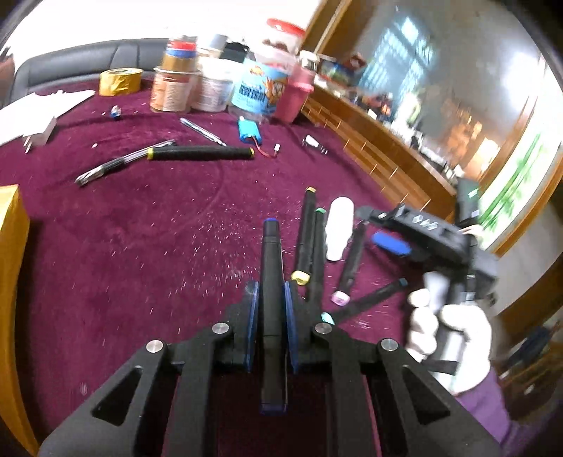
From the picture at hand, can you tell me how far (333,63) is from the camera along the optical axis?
3.028 feet

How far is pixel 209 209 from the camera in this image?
209 millimetres

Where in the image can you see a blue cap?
[270, 219]

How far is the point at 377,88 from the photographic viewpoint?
96.4 centimetres

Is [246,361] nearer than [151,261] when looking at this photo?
Yes

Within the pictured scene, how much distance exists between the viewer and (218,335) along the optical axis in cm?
7.0

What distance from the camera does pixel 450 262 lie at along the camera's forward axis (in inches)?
5.97

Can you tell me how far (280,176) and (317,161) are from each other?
12.3cm

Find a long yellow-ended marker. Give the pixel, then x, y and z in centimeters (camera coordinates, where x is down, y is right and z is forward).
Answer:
[201,154], at (-9.7, -8.8, 25.1)

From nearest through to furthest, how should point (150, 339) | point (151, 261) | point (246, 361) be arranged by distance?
1. point (246, 361)
2. point (150, 339)
3. point (151, 261)

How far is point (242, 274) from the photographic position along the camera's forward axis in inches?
6.92

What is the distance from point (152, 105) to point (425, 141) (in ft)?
3.588

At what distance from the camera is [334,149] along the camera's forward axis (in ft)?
1.448

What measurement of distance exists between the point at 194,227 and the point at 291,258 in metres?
0.096

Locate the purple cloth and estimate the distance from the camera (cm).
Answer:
(141, 229), 16.2 cm

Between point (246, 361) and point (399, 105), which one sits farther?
point (399, 105)

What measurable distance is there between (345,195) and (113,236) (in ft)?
1.084

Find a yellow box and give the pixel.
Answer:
(11, 281)

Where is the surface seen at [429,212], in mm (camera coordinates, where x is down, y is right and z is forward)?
(-79, 673, 743)

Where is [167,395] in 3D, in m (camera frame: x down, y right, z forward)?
(0.053, -0.033, 0.049)

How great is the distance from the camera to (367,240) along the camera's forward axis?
11.21 inches

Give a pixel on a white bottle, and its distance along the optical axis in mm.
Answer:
[338, 229], 230 mm
